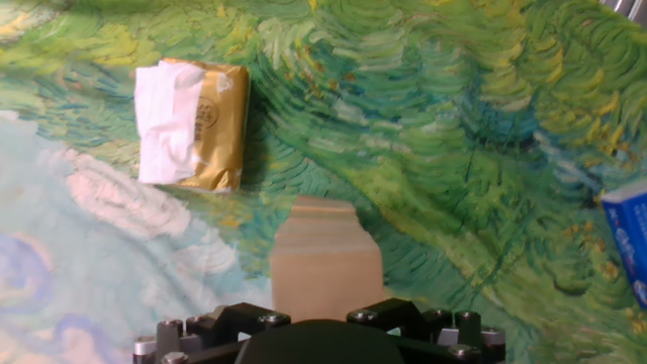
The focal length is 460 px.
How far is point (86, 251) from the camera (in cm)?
52.9
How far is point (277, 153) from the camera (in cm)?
53.3
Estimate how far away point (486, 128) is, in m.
0.541
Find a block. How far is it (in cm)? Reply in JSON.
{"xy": [327, 256], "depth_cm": 24.6}
